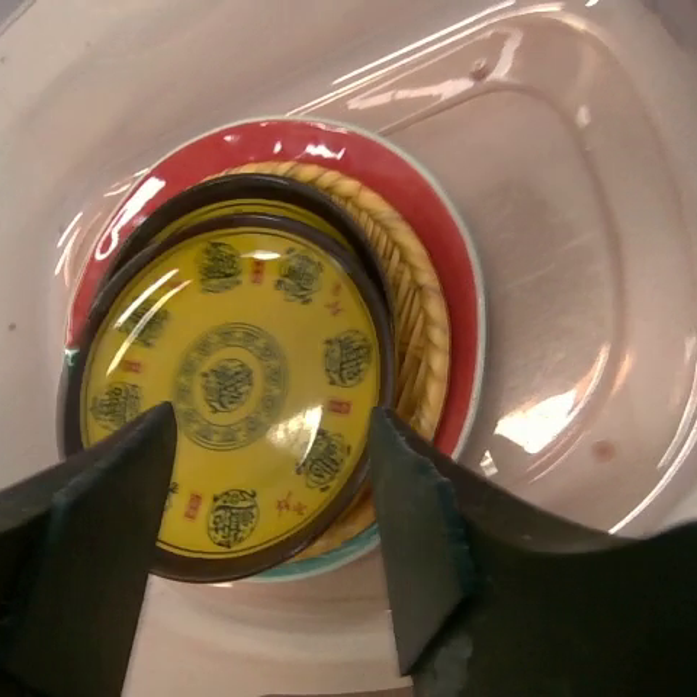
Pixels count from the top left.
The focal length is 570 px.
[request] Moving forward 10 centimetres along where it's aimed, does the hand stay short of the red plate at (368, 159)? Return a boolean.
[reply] true
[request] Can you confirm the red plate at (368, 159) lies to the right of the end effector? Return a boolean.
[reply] true
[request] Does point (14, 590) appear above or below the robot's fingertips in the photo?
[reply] below
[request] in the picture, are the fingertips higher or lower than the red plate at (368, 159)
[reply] lower
